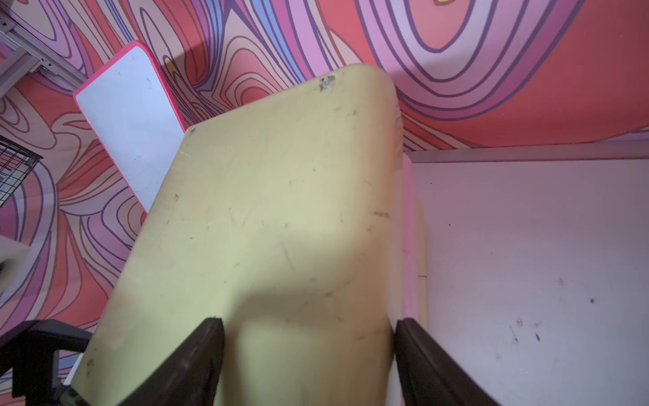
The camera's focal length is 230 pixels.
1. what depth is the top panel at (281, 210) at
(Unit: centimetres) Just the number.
11.5
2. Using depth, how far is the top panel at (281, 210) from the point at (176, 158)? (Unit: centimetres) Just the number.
14.3
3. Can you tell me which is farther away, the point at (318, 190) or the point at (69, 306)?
point at (69, 306)
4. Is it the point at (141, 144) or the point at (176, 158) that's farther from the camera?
point at (141, 144)
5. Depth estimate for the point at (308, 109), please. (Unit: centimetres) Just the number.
13.6
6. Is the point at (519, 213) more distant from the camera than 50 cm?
no
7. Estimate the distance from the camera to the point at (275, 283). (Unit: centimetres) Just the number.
10.1
